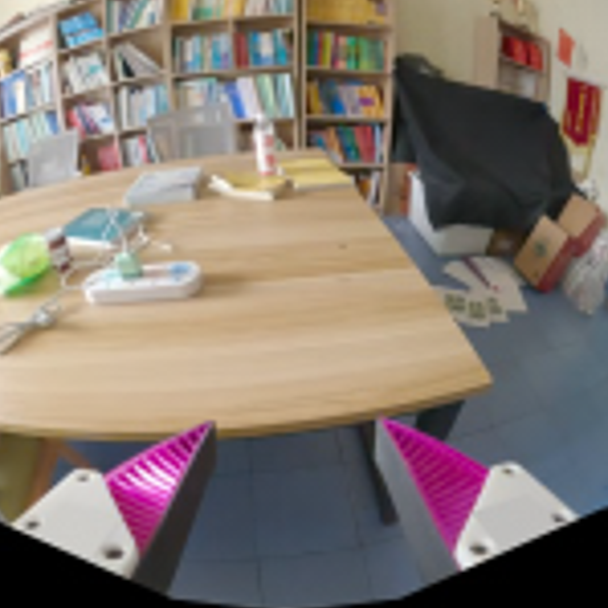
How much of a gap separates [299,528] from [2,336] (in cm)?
92.0

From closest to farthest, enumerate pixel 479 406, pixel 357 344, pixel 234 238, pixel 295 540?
pixel 357 344
pixel 234 238
pixel 295 540
pixel 479 406

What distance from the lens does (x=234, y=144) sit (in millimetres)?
1816

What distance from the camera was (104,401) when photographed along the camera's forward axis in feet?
1.373

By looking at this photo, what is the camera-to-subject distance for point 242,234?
784 millimetres

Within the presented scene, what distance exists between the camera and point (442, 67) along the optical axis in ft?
6.952

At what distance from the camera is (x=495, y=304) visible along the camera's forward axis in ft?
5.770

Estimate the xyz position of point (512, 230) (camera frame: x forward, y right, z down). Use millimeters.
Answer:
(1997, 1359, -459)

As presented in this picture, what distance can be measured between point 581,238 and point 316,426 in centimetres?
220.5

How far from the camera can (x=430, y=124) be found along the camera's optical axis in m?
1.903

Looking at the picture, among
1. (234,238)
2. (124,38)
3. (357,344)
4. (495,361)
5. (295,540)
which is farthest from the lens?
(124,38)

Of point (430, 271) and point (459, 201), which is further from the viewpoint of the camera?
point (430, 271)

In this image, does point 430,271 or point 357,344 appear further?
point 430,271

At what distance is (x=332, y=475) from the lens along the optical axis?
1.048m

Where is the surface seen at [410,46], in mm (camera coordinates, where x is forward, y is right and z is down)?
(2006, 804, -1851)

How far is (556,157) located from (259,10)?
2293mm

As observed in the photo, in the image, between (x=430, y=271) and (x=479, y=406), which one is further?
(x=430, y=271)

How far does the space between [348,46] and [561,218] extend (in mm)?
1798

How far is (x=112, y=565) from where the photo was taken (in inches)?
2.21

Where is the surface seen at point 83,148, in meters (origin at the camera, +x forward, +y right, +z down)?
(1.966, -1.530, -1.073)

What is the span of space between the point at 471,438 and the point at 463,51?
269.2cm

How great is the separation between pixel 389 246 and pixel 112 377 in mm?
586

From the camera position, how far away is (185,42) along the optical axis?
5.530 ft
